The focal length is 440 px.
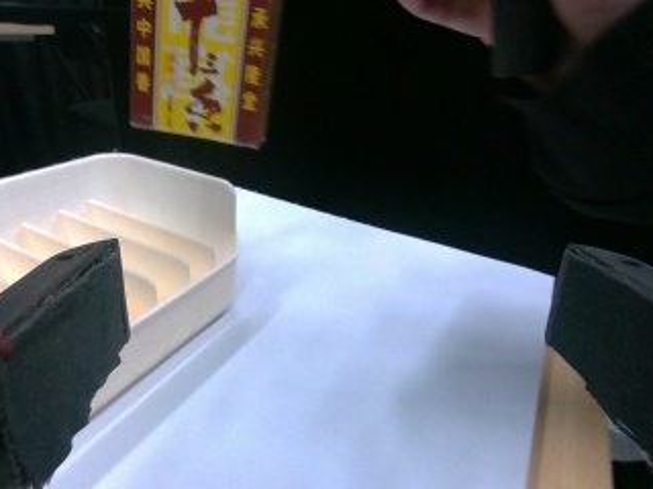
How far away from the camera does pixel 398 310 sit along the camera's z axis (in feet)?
1.16

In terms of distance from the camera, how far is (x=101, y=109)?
1.71m

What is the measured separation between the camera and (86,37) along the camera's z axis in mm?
1455

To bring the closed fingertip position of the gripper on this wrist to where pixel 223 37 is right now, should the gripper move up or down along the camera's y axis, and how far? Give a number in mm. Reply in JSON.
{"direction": "up", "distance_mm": 93}

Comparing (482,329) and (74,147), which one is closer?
(482,329)

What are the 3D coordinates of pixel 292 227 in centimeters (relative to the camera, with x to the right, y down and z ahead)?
(-3.7, -1.8, 46.9)

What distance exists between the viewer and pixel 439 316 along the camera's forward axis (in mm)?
352

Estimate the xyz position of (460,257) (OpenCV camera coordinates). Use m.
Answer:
(0.129, 0.013, 0.442)

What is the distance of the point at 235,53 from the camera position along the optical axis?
18.2 centimetres

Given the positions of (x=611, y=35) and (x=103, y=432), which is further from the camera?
(x=103, y=432)

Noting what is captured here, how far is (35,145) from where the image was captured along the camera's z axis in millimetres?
2125

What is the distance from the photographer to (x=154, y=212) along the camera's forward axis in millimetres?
347

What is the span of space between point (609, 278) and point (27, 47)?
2.54m

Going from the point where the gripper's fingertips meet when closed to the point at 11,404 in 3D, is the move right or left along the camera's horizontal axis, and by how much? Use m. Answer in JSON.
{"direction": "left", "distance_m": 0.042}

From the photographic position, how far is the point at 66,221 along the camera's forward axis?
308 mm

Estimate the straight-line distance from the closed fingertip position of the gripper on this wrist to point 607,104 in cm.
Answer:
12.0

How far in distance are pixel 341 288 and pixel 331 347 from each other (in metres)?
0.08

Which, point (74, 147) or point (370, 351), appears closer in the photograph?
point (370, 351)

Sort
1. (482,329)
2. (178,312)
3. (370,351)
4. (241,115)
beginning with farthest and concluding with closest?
(482,329), (370,351), (178,312), (241,115)

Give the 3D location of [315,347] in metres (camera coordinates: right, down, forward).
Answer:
(-0.008, 0.071, 0.306)

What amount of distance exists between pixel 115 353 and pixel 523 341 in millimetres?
317

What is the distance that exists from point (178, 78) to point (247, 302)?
0.20 metres

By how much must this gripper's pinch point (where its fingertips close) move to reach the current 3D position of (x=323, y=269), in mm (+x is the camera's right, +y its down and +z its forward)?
(-5, 15, 285)

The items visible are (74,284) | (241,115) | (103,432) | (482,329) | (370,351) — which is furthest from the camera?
(482,329)

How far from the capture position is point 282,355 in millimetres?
295

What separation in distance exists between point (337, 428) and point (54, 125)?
8.172 feet

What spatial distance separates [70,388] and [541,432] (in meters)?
0.27
